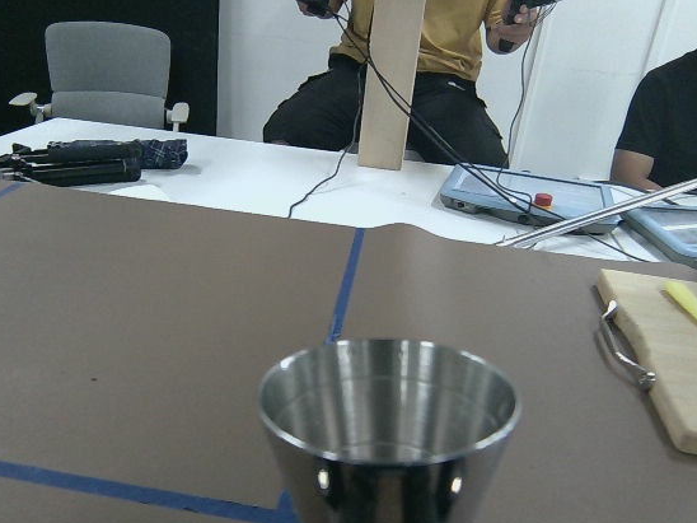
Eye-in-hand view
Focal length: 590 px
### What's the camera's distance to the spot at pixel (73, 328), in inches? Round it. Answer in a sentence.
Along the camera's viewing axis, the spot at pixel (73, 328) is 17 in out.

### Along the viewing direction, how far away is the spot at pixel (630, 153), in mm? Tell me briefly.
The depth of the spot at pixel (630, 153) is 1536 mm.

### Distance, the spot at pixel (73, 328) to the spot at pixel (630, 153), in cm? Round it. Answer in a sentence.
Measured in 3D, the distance from the spot at pixel (73, 328) to the spot at pixel (630, 153) is 148 cm.

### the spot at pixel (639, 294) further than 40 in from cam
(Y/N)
N

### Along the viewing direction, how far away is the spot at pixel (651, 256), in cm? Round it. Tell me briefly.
The depth of the spot at pixel (651, 256) is 94 cm.

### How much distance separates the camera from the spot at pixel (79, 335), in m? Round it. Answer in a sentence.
The spot at pixel (79, 335) lies at roughly 0.42 m from the camera.

